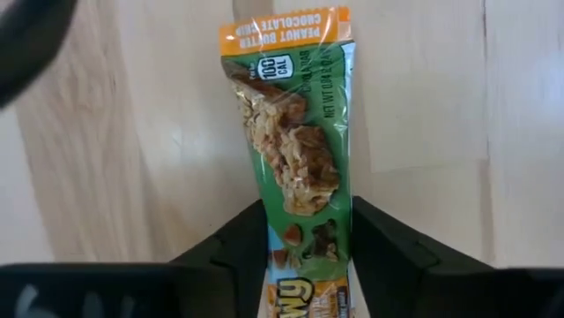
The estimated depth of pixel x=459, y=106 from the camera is 9.5 cm.
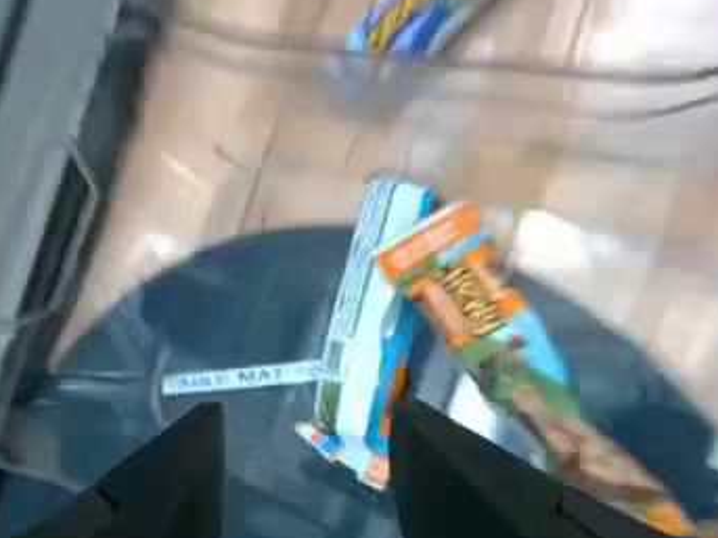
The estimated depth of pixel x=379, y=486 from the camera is 27.0 cm.
